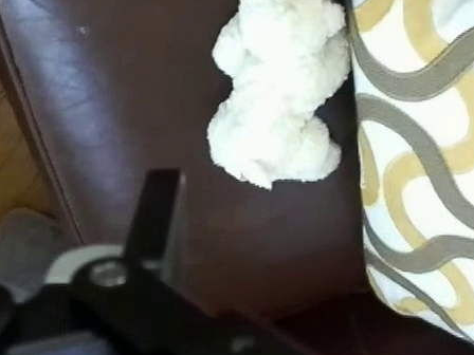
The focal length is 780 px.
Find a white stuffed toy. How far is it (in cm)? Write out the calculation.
Location: (280, 51)
Endpoints: (229, 76), (342, 82)
Size in pixels = √((342 - 229)² + (82 - 76)²) = 113 px
Real size ≈ 8.8 cm
Distance from the camera = focal length · real size / size in pixels = 780 · 8.8 / 113 = 60.7 cm
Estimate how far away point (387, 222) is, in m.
0.62
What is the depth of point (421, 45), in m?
0.54
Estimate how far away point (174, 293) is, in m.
0.11
